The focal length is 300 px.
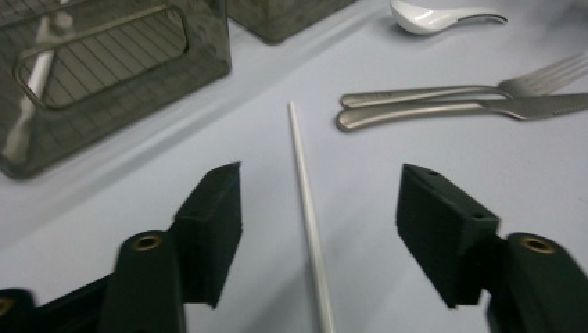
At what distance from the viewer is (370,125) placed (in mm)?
208

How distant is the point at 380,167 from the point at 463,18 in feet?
0.636

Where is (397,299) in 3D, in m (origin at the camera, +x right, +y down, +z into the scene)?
(0.051, 0.065, 0.148)

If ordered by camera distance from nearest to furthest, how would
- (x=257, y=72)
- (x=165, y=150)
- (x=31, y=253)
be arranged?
(x=31, y=253), (x=165, y=150), (x=257, y=72)

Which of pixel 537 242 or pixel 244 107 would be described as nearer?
pixel 537 242

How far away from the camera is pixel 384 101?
22.0 cm

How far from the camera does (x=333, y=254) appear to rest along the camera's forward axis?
158mm

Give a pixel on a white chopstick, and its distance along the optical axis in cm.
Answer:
[305,201], 17.3 cm

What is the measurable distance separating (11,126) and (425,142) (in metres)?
0.233

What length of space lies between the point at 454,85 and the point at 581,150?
9.6cm

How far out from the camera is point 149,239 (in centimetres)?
6.8

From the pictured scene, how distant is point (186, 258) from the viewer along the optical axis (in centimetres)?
7.0

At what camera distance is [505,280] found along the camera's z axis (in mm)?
63

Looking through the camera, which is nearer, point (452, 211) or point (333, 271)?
point (452, 211)

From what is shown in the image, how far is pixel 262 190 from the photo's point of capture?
17.6 cm

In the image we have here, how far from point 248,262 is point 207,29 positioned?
14.3 cm

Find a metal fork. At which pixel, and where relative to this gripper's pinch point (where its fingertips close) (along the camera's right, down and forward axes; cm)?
(444,90), offset (10.5, -6.5, 11.5)

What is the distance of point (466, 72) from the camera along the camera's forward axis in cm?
24.9

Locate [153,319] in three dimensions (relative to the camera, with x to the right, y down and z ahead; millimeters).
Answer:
(-22, 24, 48)
